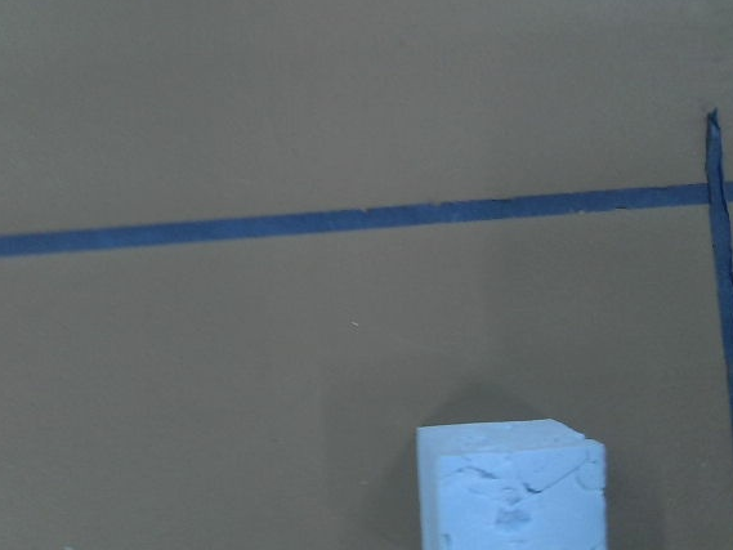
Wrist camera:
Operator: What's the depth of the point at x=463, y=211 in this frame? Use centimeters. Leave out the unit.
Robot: 27.1
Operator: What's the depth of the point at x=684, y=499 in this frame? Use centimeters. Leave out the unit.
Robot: 26.5
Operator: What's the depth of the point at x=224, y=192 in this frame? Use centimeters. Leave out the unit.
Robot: 26.9
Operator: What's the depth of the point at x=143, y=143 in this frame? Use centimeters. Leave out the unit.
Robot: 26.9
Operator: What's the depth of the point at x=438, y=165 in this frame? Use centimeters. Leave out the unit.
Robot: 27.3
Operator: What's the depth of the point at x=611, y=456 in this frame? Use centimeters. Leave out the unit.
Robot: 26.6
